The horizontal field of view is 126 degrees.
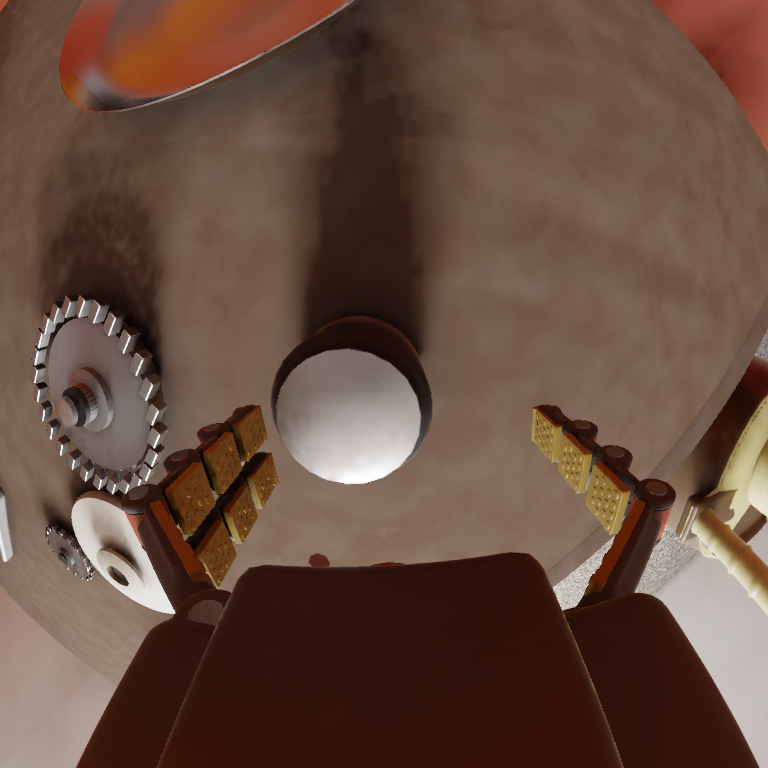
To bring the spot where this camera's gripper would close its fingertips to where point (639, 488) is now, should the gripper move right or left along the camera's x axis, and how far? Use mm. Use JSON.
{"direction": "right", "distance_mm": 71}

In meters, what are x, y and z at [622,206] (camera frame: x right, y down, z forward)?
(0.194, -0.144, 0.211)

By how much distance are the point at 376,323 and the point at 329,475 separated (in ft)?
0.312

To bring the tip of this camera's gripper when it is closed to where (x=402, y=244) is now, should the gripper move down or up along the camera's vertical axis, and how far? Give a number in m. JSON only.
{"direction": "up", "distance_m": 0.122}

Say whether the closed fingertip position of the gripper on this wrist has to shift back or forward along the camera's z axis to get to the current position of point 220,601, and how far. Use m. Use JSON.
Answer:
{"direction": "back", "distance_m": 0.117}

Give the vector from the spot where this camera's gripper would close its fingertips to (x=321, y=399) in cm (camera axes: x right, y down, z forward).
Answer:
(-3.9, -1.7, 0.4)

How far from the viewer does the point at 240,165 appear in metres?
0.209

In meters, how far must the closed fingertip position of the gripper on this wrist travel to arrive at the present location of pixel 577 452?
0.083

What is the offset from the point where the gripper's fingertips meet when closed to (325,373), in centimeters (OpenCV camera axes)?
(-3.6, -3.0, 0.0)

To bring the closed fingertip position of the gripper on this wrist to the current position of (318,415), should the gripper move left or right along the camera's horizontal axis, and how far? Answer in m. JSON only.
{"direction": "left", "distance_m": 0.041}

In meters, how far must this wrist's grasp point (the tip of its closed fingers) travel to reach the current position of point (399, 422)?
0.009

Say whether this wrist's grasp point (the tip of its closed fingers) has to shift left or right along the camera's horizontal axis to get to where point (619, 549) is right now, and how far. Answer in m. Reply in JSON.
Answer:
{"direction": "right", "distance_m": 0.050}

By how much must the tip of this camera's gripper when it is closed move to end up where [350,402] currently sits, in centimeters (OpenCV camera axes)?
(-2.4, -1.6, 0.4)

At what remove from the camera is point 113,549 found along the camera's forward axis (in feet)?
0.979

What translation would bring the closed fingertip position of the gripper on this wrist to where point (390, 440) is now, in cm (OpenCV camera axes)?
(-0.4, 0.4, 1.0)

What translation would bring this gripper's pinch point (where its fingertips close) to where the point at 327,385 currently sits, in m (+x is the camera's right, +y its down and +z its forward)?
(-0.035, -0.024, 0.002)

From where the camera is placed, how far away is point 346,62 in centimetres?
18.3

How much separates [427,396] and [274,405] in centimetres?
8.4

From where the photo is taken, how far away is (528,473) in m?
0.281

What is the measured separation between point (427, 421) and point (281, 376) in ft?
0.272
